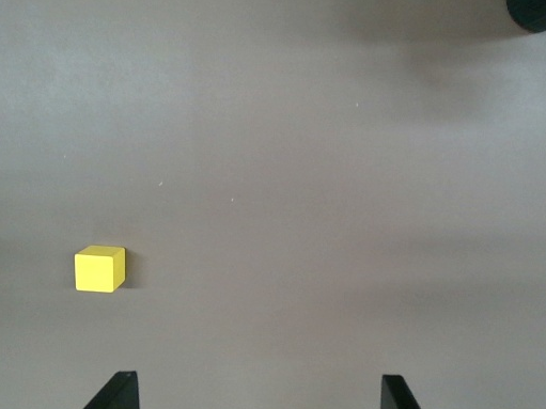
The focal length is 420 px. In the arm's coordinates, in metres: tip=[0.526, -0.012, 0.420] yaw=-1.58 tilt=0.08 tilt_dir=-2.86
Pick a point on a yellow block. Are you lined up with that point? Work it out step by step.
Yellow block: at (99, 264)
Where the gripper would land: (273, 218)
Gap right in the picture ≈ -0.226 m
Gap up in the picture ≈ -0.050 m
Picture right, in the arm's axes = (cos(yaw), sin(yaw)) = (cos(-1.58), sin(-1.58)) = (-0.009, -1.000)
Picture up, in the arm's axes = (-sin(yaw), cos(yaw)) = (1.000, -0.009)
Move = gap right * picture right + gap up * picture up = -0.226 * (-0.009, -1.000) + (-0.050) * (1.000, -0.009) = (-0.048, 0.226) m
Goal = tip + move = (0.526, -0.012) + (-0.048, 0.226) = (0.478, 0.214) m
Distance to move = sqrt((-0.048)^2 + 0.226^2) = 0.231 m
Lined up (within 0.02 m)? 0.231 >= 0.02, so no
